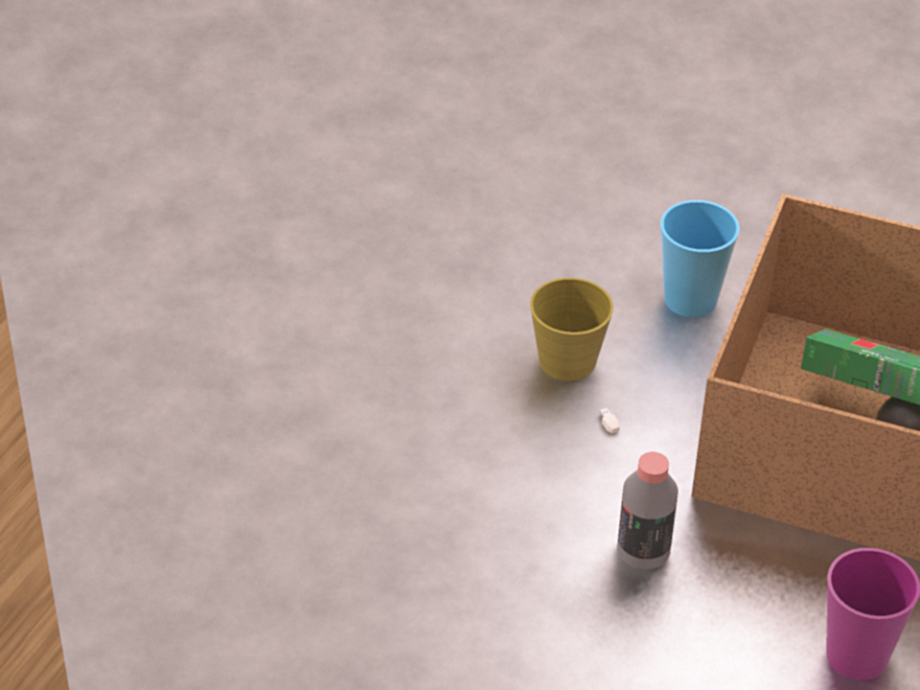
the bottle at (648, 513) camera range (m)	2.2
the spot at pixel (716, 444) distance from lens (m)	2.2
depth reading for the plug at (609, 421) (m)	2.3
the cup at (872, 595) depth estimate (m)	2.1
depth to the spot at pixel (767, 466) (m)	2.2
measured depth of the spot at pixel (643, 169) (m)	2.7
